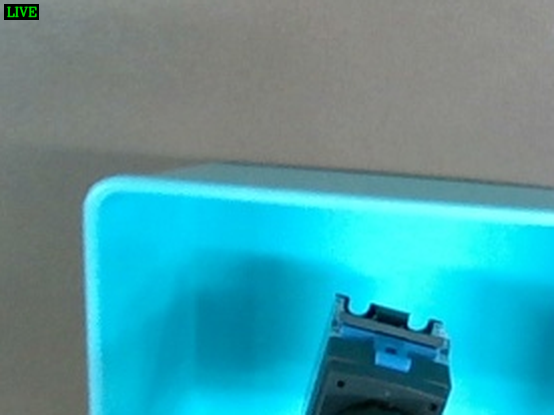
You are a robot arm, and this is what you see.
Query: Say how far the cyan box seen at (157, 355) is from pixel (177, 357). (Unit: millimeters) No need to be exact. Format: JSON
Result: {"value_mm": 21}
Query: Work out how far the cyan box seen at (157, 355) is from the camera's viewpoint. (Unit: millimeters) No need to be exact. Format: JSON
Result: {"value_mm": 233}
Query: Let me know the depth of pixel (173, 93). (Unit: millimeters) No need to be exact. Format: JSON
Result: {"value_mm": 249}
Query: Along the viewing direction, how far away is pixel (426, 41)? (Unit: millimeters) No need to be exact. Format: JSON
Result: {"value_mm": 235}
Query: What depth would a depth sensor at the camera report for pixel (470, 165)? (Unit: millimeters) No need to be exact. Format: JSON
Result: {"value_mm": 242}
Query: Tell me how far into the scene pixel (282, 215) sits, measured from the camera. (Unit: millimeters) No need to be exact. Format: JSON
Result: {"value_mm": 252}
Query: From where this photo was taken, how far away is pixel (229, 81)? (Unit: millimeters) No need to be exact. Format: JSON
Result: {"value_mm": 246}
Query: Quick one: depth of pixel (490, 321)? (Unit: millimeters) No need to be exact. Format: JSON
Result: {"value_mm": 251}
